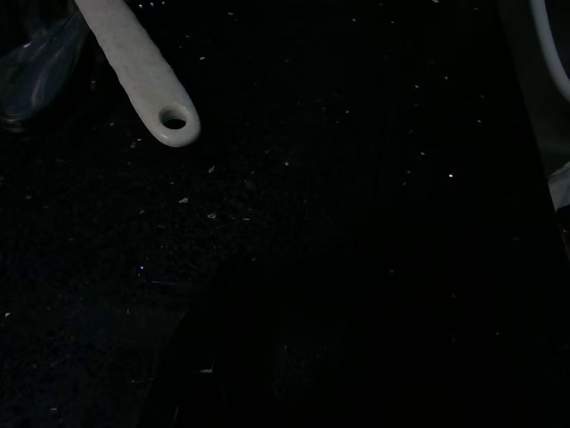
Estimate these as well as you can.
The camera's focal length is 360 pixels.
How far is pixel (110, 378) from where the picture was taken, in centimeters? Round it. In this image, the depth of pixel (110, 378) is roughly 10 cm.
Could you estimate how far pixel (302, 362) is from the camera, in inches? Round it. The camera is separated from pixel (302, 362) by 4 in.
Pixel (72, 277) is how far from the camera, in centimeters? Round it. Measured from the camera, pixel (72, 277) is 11 cm away.
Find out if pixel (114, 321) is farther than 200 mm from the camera no
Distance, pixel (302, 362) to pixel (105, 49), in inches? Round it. From pixel (302, 362) to pixel (105, 49) it is 5 in.
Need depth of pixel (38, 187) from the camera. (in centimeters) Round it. The depth of pixel (38, 187) is 12 cm.
